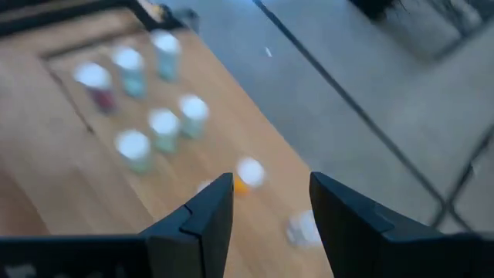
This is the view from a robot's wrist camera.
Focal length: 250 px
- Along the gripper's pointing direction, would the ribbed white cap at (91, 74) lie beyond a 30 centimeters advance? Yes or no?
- no
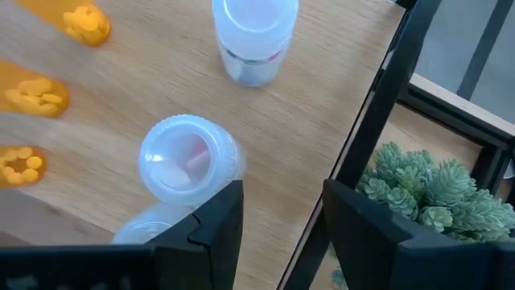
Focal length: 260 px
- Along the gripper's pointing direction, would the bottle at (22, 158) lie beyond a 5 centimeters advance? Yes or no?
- no
